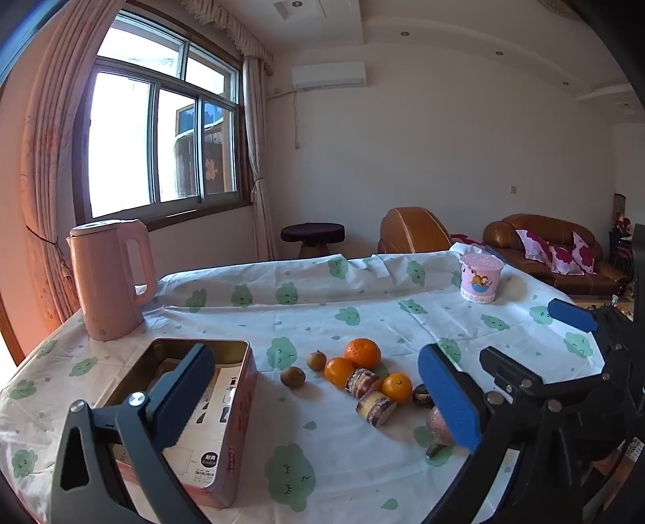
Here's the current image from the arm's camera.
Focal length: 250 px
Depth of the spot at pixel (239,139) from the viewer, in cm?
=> 206.3 centimetres, roughly.
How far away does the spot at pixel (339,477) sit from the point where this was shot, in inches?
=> About 6.2 inches.
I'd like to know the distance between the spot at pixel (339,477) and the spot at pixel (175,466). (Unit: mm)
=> It comes to 154 millimetres.
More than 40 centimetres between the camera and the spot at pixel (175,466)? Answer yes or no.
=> No.
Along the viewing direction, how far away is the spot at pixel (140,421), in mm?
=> Approximately 51 millimetres.
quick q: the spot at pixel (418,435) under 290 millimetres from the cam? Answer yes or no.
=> Yes.
